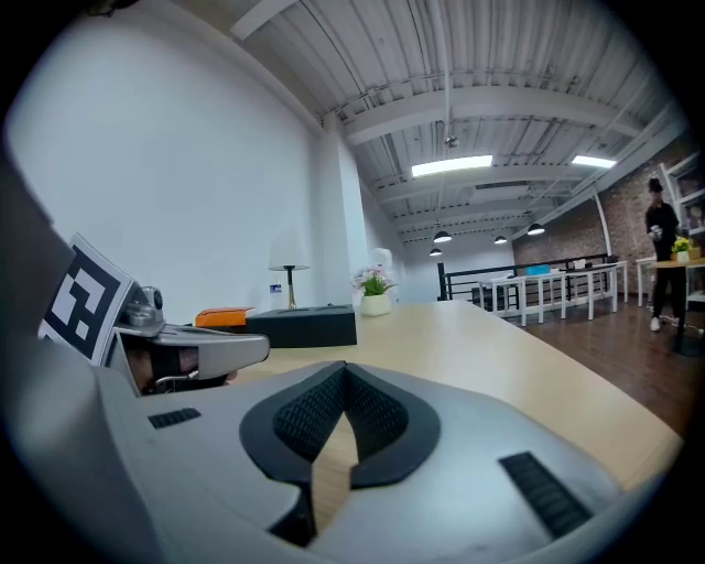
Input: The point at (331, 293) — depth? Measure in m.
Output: 1.362m.
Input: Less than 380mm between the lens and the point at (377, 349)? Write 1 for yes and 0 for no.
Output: 1
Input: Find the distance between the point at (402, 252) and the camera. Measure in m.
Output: 4.520m.
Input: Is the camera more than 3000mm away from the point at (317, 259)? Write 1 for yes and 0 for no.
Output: 0
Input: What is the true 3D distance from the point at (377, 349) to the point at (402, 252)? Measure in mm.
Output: 4538mm.
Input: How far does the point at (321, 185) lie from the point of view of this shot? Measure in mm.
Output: 1398mm.
